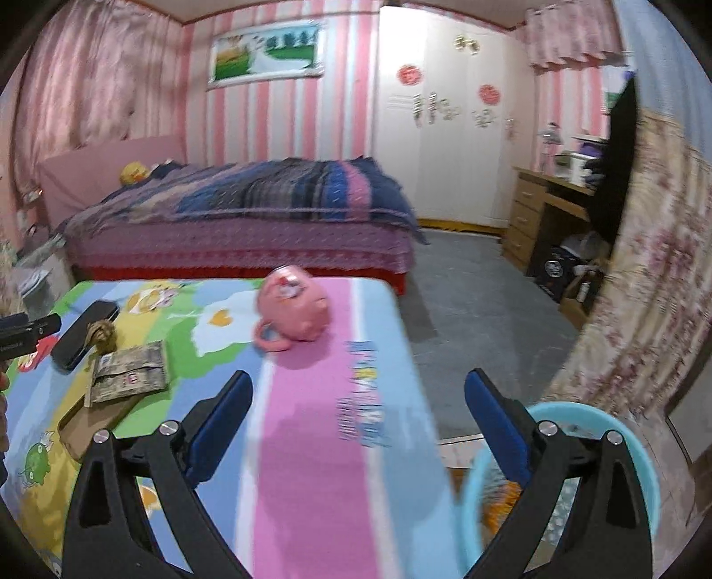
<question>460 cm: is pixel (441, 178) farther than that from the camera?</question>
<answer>No.</answer>
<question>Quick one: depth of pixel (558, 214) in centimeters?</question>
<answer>Approx. 144 cm.</answer>
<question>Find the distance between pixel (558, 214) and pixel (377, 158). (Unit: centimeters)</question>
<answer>Approx. 151 cm.</answer>
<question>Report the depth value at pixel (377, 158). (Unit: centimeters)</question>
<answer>Approx. 213 cm.</answer>
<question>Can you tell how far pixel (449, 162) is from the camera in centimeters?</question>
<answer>Approx. 215 cm.</answer>
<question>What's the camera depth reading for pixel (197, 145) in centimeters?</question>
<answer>Approx. 246 cm.</answer>
